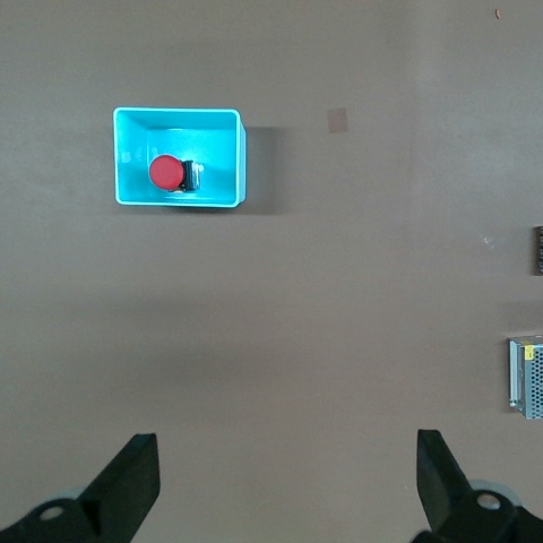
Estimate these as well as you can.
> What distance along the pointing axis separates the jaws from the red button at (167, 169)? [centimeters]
34.0
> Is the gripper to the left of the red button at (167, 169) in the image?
no
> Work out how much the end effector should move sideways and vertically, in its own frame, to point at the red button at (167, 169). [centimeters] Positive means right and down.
-15.8, -15.3
